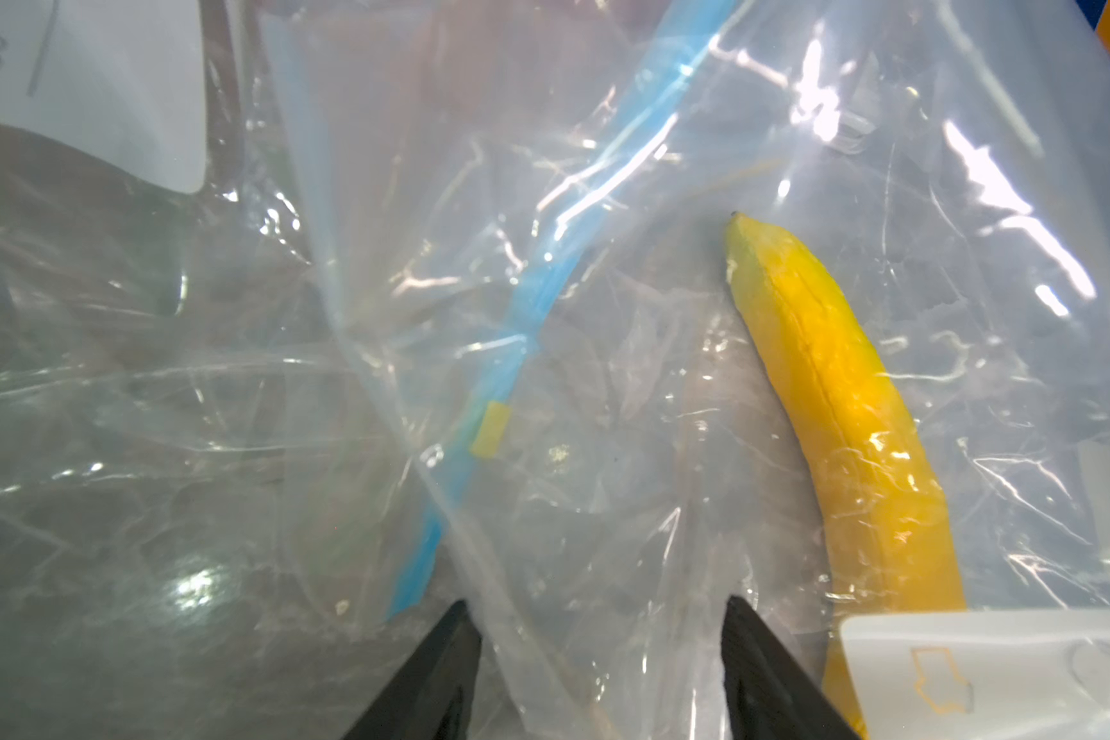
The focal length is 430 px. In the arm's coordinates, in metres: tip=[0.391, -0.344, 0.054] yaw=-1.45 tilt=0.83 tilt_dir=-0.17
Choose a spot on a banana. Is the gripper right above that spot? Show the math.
Banana: pixel (874, 479)
Going straight down, the gripper lands at: (567, 597)
Error right in the picture ~ 0.087 m
Error up in the picture ~ 0.031 m
Picture right, in the arm's axes = (cos(yaw), sin(yaw)) = (cos(-1.45), sin(-1.45)) = (0.121, -0.993)
Picture up, in the arm's axes = (-sin(yaw), cos(yaw)) = (0.993, 0.121)
Move = error right * picture right + error up * picture up = 0.087 * (0.121, -0.993) + 0.031 * (0.993, 0.121) = (0.041, -0.083) m
Goal = tip + move = (0.391, -0.344) + (0.041, -0.083) = (0.432, -0.427) m
Distance to move = sqrt(0.041**2 + (-0.083)**2) = 0.093 m
Lined up (within 0.02 m)? 0.093 >= 0.02, so no
